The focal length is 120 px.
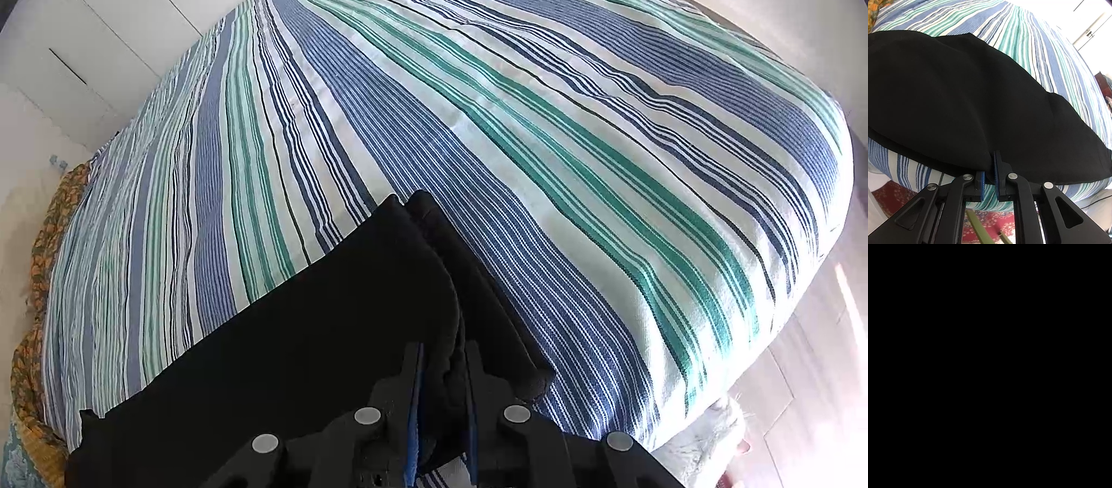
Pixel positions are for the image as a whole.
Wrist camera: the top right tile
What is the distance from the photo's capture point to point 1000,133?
0.483ft

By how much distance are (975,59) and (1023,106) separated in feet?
0.379

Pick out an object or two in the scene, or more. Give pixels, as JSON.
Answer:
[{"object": "black pants", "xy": [937, 90]}]

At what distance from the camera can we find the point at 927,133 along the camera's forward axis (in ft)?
0.294

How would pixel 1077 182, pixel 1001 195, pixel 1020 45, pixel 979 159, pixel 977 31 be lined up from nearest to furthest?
pixel 1001 195 < pixel 979 159 < pixel 1077 182 < pixel 977 31 < pixel 1020 45

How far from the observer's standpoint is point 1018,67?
0.682ft

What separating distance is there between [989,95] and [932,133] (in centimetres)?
9.9

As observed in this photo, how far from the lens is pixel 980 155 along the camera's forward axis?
3.71 inches

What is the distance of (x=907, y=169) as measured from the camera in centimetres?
10.2

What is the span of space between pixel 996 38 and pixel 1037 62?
14.2 cm

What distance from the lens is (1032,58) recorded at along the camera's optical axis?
298 millimetres

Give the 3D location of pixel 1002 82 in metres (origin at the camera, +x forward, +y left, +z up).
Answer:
(0.175, -0.020, 0.062)

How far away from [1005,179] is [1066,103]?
24.3 centimetres

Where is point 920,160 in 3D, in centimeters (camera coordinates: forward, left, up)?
(10.3, 7.4, -4.0)

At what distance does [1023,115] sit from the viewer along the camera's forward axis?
6.60 inches

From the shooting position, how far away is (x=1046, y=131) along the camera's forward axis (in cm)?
17.7

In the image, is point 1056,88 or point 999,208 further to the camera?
point 1056,88

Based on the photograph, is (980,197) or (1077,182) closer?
(980,197)
